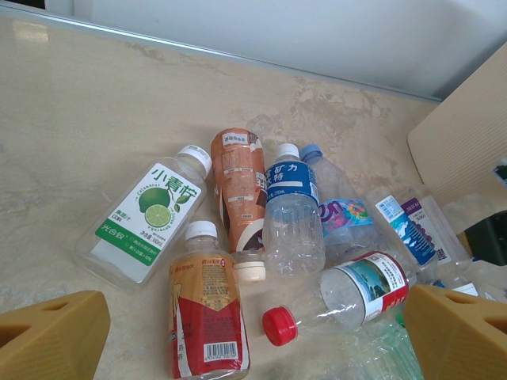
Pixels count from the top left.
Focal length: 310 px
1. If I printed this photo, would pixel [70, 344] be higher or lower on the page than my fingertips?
lower
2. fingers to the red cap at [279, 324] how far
20.2 centimeters
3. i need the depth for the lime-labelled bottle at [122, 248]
24.6 centimeters
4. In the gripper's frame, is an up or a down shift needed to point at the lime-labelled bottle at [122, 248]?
down
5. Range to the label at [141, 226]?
26.4 centimeters
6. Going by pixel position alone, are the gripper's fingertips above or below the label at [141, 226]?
below
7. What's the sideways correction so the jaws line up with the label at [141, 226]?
left: 9.5 centimeters
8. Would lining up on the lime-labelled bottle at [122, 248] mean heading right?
no
